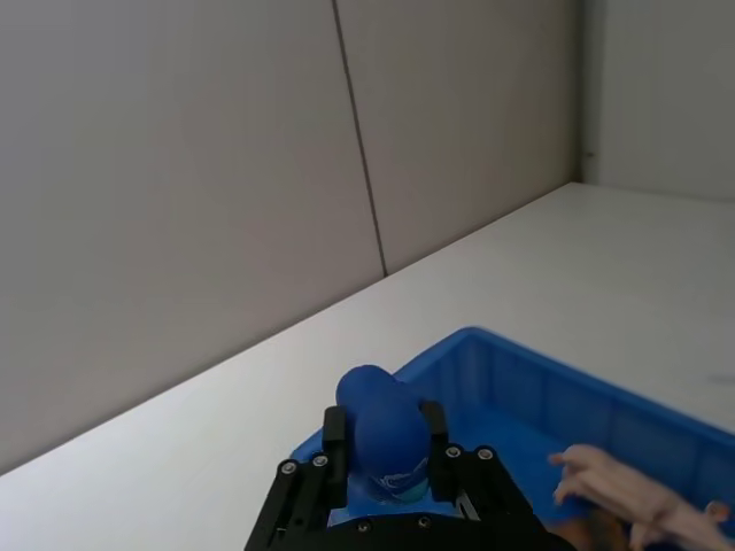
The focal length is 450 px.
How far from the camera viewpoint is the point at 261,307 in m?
0.512

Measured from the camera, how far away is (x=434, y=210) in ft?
2.081

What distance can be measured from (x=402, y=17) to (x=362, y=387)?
486mm

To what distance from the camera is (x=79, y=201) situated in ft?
1.256

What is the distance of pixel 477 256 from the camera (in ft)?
2.007

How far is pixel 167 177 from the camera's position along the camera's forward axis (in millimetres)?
419

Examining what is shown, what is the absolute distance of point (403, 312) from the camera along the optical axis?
517 mm

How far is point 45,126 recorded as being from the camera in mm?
356

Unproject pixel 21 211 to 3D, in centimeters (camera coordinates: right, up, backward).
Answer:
(-28.0, 4.6, -36.1)

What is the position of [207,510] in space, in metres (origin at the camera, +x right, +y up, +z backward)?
(-0.118, -0.176, -0.327)

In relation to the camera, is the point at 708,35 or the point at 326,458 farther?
the point at 708,35

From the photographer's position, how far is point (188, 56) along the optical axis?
40.4cm

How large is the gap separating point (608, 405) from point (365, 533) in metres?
0.212

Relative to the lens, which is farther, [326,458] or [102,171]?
[102,171]

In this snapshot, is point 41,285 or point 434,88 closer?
point 41,285

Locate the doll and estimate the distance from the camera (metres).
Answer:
(381, 429), 0.154 metres

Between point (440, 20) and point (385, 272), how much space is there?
1.059 feet

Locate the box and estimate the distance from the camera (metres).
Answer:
[540, 378], 0.314 metres

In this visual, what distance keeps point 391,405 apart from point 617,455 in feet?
0.683
